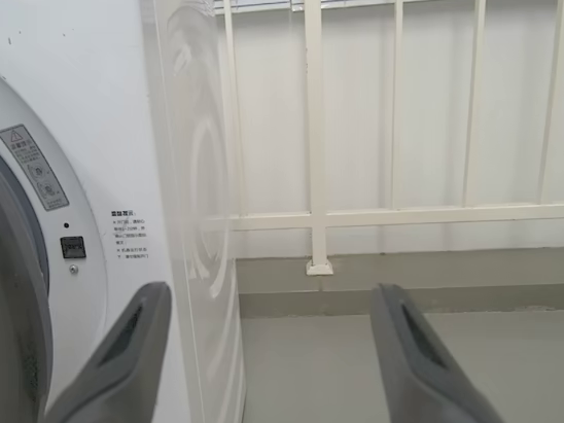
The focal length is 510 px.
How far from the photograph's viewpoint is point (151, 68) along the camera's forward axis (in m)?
0.425

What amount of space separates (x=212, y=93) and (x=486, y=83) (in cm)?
93.1

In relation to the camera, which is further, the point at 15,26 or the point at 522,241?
the point at 522,241

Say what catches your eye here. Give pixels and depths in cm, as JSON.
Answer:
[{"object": "cream railing", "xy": [313, 104], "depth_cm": 130.7}, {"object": "low kerb", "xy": [522, 282], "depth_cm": 129.8}]

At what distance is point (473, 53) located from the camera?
133.7cm

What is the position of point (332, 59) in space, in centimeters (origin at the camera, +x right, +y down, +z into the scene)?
(13.2, -41.5, 144.4)

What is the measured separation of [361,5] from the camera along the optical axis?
4.632 feet

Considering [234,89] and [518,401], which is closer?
[518,401]

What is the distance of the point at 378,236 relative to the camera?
155.7 centimetres

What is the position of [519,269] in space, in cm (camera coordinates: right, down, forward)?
(62.6, 15.4, 138.1)

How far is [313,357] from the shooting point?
1.110m

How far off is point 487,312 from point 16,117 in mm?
1192

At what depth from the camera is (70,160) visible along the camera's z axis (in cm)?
42.8

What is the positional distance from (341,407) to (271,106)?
860mm

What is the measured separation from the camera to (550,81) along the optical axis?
1388mm

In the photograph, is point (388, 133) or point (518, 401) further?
point (388, 133)

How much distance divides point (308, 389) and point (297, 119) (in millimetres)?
778

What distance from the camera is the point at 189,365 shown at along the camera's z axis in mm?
500
